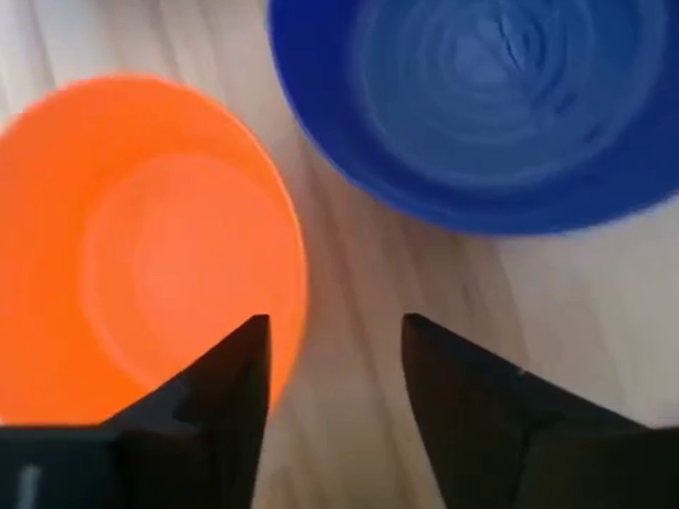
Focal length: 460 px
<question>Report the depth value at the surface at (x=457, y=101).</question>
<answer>Approx. 15.1 cm</answer>
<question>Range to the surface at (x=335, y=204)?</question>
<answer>Approx. 15.7 cm</answer>
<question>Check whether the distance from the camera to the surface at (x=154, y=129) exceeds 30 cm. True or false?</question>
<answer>False</answer>
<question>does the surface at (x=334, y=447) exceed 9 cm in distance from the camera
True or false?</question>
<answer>True</answer>
